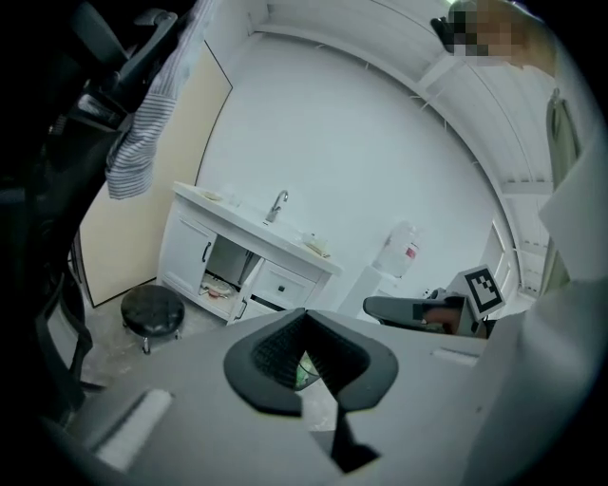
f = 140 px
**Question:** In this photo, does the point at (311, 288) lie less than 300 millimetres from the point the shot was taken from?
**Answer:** No.

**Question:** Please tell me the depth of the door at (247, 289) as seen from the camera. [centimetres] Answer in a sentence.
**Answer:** The distance between the lens and the door at (247, 289) is 45.7 centimetres.

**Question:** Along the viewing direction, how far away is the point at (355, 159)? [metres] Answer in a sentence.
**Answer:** Relative to the camera, the point at (355, 159) sits at a depth of 1.046 metres.

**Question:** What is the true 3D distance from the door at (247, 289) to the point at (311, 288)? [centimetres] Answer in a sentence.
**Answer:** In the real scene, the door at (247, 289) and the point at (311, 288) are separated by 37.7 centimetres, point to point.

